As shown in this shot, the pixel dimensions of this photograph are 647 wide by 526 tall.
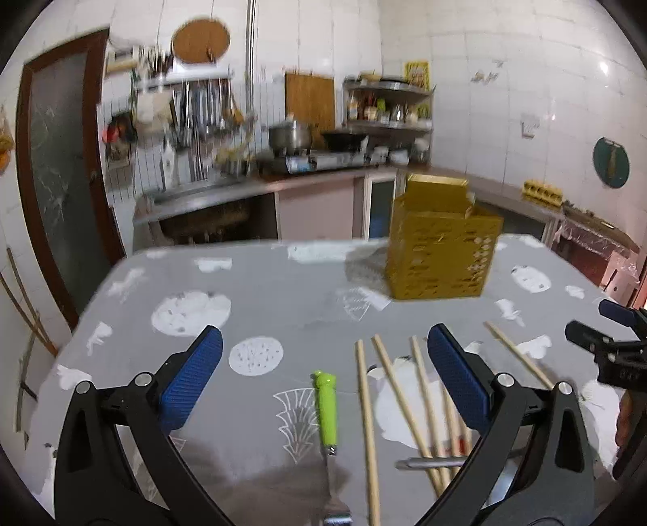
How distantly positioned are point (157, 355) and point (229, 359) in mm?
95

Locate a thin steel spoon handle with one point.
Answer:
[428, 463]

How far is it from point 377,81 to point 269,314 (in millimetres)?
1941

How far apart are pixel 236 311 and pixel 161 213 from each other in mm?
691

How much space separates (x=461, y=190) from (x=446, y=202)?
3.3 cm

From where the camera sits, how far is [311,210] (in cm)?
128.5

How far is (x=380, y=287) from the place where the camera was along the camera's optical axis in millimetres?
371

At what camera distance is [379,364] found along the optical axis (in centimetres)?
24.6

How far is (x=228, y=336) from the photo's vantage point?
0.904 feet

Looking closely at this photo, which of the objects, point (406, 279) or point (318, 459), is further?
point (406, 279)

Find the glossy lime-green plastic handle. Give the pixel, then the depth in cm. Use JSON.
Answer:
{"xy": [326, 409], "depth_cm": 19.1}

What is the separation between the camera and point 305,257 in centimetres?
43.8

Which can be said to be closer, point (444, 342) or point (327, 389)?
point (444, 342)

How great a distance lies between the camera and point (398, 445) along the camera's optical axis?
0.526 feet

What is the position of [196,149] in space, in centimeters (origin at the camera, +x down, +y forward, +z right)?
(-60.9, 117.4, -71.2)

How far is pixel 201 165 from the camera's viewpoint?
1214 mm

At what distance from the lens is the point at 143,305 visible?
0.998ft

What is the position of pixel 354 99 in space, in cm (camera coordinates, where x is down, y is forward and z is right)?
(-129.9, 174.5, 24.9)

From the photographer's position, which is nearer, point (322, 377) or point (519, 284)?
point (322, 377)
